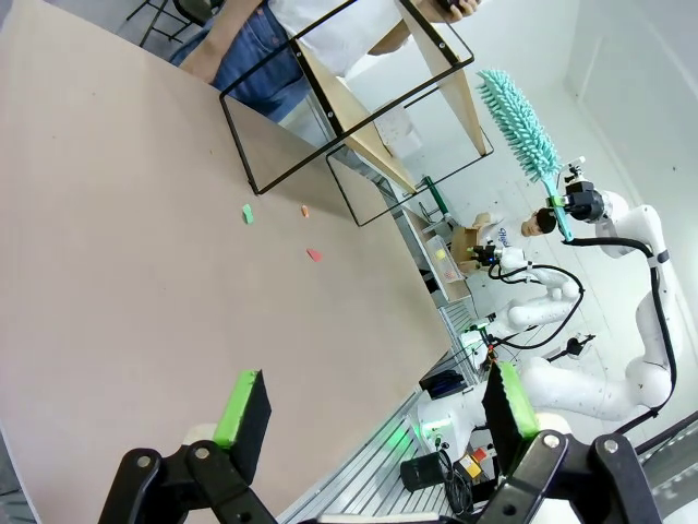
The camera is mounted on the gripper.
> Find the distance between the spot at pixel [414, 452] and the camera.
Approx. 92.8 centimetres.
> How far off is the spot at pixel [83, 189] from whoever took this picture?
Approx. 28.6 centimetres.
> What depth would a depth sensor at the camera report for the spot at pixel [58, 374]?
Approx. 20.3 centimetres.
> quick q: the spot at pixel [269, 174] farther from cam than the spot at pixel [49, 484]? (Y/N)
Y.
